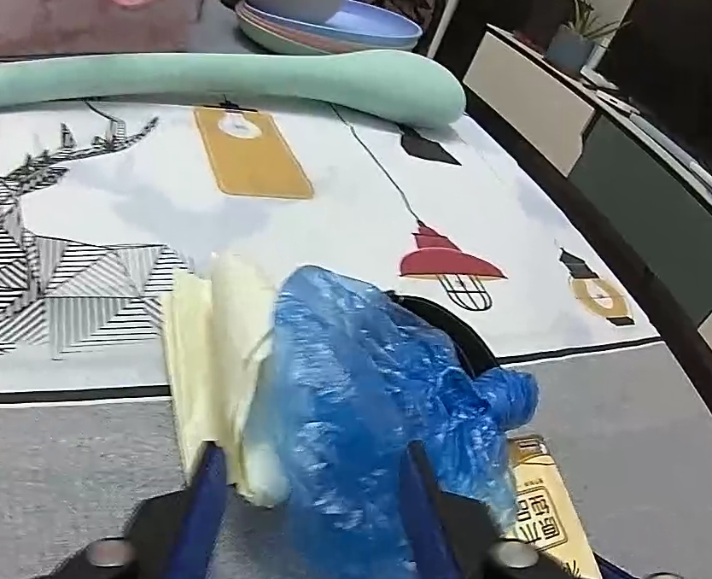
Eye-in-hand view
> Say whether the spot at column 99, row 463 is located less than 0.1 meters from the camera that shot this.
Nope
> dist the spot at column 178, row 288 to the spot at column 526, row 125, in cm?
About 151.7 centimeters
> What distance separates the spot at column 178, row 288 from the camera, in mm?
About 198 millimeters
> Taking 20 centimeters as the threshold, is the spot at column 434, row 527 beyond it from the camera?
Nope
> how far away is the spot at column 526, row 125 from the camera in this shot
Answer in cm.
About 150.1 centimeters
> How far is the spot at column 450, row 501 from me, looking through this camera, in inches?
About 3.7 inches
